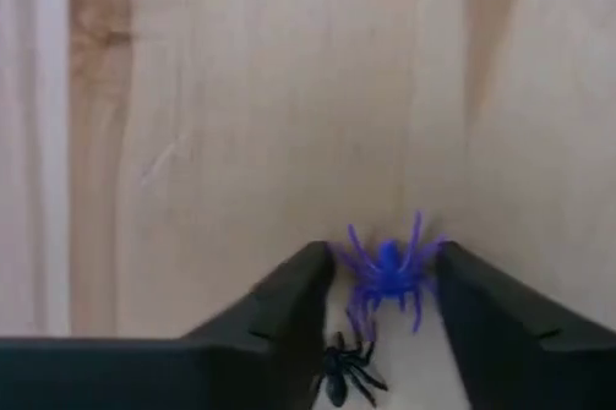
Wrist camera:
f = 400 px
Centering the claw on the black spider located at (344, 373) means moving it 1.1 centimeters left and 2.3 centimeters down.
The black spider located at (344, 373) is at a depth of 10.1 centimeters.
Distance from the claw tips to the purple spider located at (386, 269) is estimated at 1.2 centimeters.
